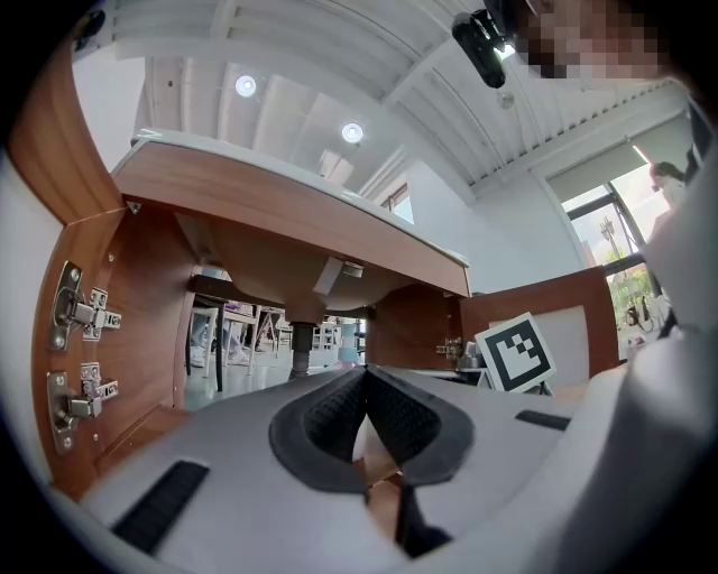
Input: Give me the direct distance from point [232, 179] to point [355, 168].
A. 675 mm
B. 5670 mm
C. 1372 mm
D. 2789 mm
Output: B
Input: Based on this photo, what's the distance between point [219, 201] and point [392, 371]?
A. 190 mm
B. 127 mm
Output: A
Input: Depth reading at point [392, 371]?
A. 21 mm
B. 10 mm
C. 95 mm
D. 45 mm
Output: C
Input: I need to know if point [232, 179] is closer than 90 mm to the camera.
A. No
B. Yes
Output: A
Input: Work out how far point [480, 359] is from the camera's viewpoint.
A. 136 mm
B. 193 mm
Output: A
Input: Determine the distance from point [480, 359] to point [381, 289].
A. 219 mm
B. 641 mm
C. 375 mm
Output: A
Input: With point [381, 289] as zero, what's the depth of point [355, 168]?
A. 6082 mm
B. 4305 mm
Output: B
Input: Is point [260, 185] or point [219, 201] the nearer one?
A. point [219, 201]
B. point [260, 185]
Output: A
